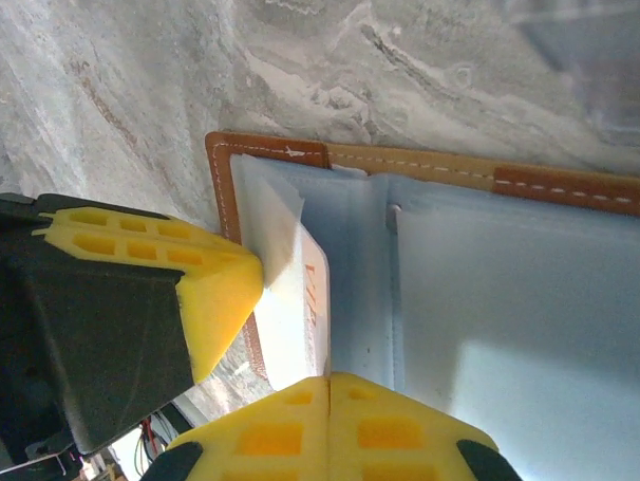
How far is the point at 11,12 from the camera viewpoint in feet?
0.87

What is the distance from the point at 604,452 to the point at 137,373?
109 millimetres

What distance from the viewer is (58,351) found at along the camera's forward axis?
0.10m

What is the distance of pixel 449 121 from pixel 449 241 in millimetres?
25

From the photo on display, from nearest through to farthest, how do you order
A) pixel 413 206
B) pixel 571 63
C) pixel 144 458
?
pixel 571 63, pixel 413 206, pixel 144 458

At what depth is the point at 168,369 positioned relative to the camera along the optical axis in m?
0.11

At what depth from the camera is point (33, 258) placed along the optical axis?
0.309 ft

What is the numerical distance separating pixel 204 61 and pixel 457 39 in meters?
0.09

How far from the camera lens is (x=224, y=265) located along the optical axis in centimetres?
12.4

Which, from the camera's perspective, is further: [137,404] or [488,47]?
[137,404]

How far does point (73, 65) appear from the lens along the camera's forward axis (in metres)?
0.22

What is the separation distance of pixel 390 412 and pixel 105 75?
20.0 centimetres

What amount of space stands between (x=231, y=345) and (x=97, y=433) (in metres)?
0.09

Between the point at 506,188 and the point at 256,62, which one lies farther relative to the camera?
the point at 256,62

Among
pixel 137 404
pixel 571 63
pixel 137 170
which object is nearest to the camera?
pixel 571 63

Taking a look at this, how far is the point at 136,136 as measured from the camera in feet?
0.64

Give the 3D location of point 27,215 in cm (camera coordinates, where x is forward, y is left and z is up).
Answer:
(11.2, 8.0, 0.7)

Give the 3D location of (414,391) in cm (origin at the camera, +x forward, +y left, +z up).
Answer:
(11.1, -2.6, -4.1)

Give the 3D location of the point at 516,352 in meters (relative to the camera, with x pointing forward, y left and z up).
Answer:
(0.084, -0.041, -0.023)

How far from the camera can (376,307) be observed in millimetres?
110

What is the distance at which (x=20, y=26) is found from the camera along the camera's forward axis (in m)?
0.26

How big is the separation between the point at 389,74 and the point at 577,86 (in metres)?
0.04

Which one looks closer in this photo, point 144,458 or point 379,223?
point 379,223
